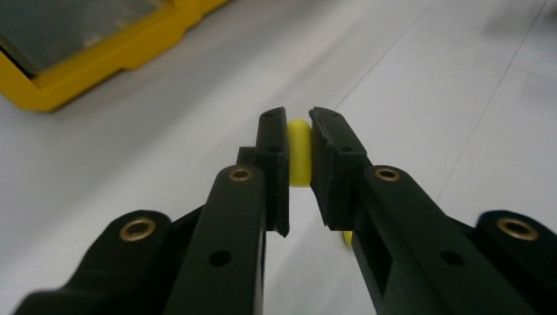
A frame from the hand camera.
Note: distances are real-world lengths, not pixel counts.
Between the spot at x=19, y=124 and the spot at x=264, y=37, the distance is 202 millimeters.
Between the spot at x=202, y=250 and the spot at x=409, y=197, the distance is 49 millimeters.
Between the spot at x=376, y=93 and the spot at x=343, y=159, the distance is 169 millimeters.
